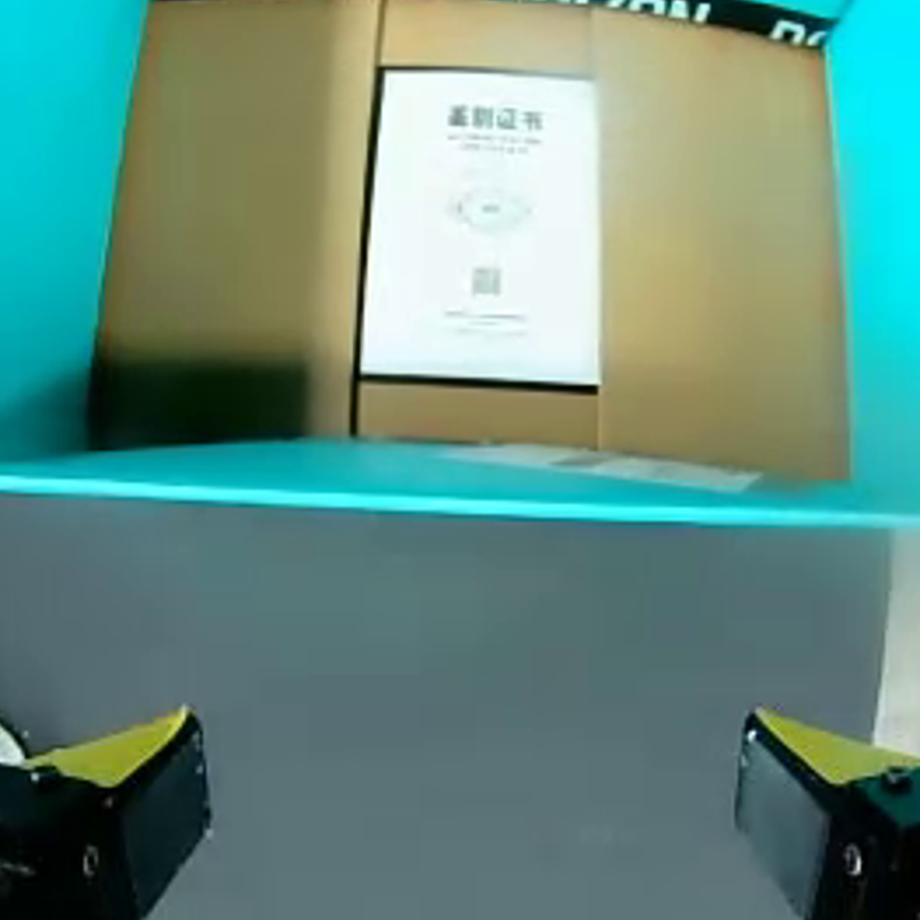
width of the paper slip at column 484, row 229, in cm?
about 10.9 centimeters
please estimate depth for the paper slip at column 484, row 229
Use cm.
about 34.6 centimeters
